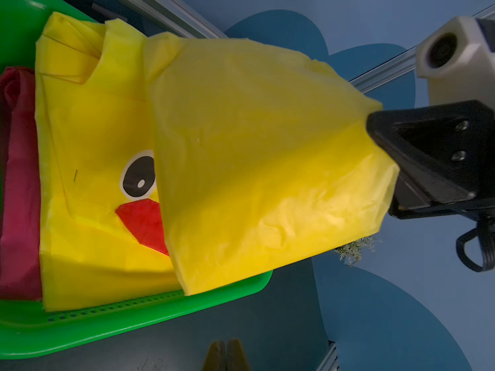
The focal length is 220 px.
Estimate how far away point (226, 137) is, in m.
0.14
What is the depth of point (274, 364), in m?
0.49
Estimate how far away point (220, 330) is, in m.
0.39
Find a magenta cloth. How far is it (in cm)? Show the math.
Location: (16, 257)
Opposite edges: (14, 67), (17, 299)
Apparent size = √((17 − 14)² + (299 − 67)²) = 232 px
Actual size ≈ 19.3 cm
Distance = focal length × actual size / apparent size = 220 × 19.3 / 232 = 18.3 cm
